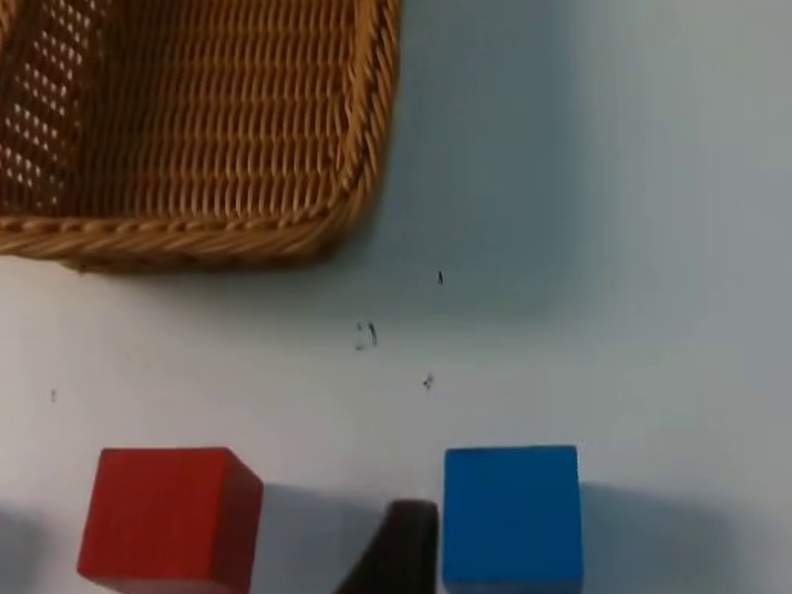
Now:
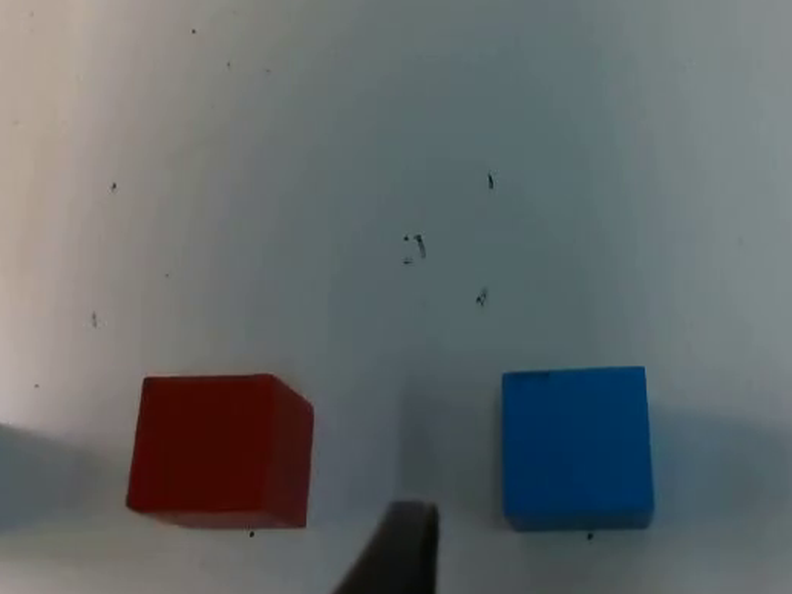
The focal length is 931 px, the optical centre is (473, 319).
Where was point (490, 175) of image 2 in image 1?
[441, 271]
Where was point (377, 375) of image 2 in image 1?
[326, 452]
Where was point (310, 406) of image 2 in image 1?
[259, 482]
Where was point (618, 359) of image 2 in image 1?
[553, 440]
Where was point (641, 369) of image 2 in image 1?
[573, 448]
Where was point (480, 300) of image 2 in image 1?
[426, 384]
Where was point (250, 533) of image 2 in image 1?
out of view
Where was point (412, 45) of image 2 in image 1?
hidden
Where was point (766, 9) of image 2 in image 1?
[689, 131]
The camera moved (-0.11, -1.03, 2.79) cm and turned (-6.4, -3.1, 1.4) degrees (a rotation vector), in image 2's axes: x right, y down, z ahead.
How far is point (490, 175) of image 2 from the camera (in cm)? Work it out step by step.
Same point in image 1: (441, 271)
Lens distortion: small
Without the rotation = (441, 271) rotated by (6.4, 3.1, -1.4) degrees = (489, 166)
Parallax in y = 166 - 175 = -9 px, too small to triangulate
Depth ≈ 41.7 cm
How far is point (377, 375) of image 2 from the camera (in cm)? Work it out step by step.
Same point in image 1: (326, 452)
Lens distortion: small
Without the rotation = (326, 452) rotated by (6.4, 3.1, -1.4) degrees = (380, 349)
Parallax in y = 349 - 375 = -26 px
Pixels from centre = 349 - 319 = 30 px
Depth = (focal length · move down - pixels from centre · move ahead) / parallax = (931 · (-1.03) - 30 · 2.79) / (-26) = (-958.93 - 83.7) / (-26) = -1042.63 / (-26) = 40.1 cm
